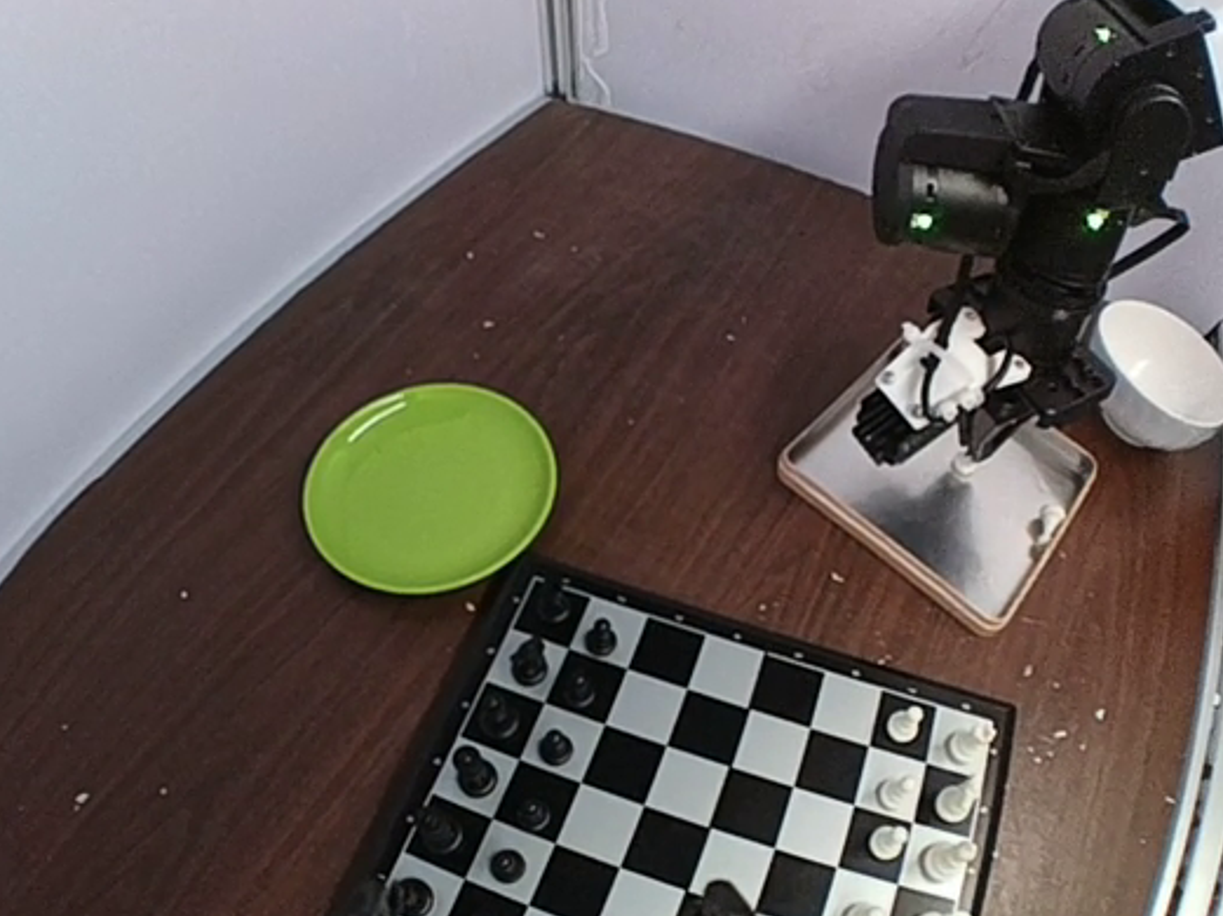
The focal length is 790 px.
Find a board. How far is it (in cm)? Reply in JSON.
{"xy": [731, 755], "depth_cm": 35.8}
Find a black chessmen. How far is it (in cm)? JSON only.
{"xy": [475, 773], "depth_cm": 35.2}
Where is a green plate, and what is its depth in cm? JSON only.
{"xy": [433, 485], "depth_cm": 47.3}
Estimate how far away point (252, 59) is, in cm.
48.8
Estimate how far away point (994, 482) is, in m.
0.45
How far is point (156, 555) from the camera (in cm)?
46.6
